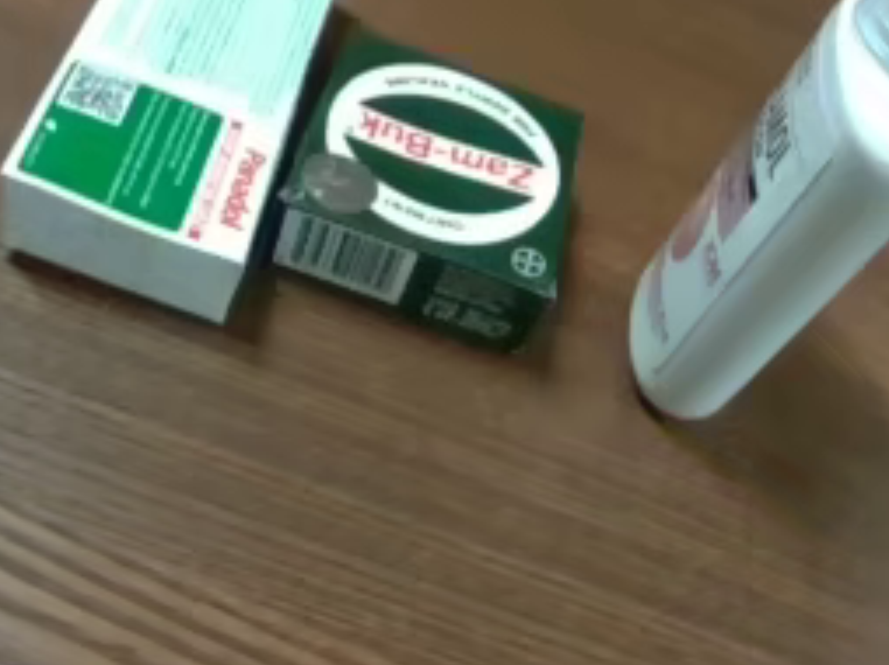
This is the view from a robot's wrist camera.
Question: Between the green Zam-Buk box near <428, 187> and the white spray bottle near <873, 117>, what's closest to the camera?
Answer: The white spray bottle.

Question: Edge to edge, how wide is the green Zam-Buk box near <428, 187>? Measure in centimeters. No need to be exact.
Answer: 6 centimeters.

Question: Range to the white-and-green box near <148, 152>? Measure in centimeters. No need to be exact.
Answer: 24 centimeters.

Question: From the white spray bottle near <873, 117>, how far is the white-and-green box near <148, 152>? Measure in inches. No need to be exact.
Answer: 6 inches.

